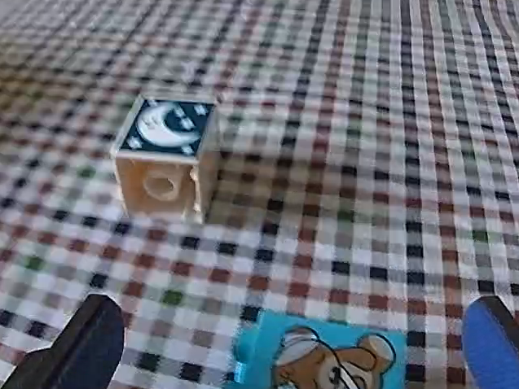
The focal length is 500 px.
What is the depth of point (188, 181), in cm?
16.9
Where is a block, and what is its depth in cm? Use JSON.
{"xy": [164, 150], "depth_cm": 16.6}
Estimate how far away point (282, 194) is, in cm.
19.7
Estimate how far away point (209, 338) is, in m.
0.148
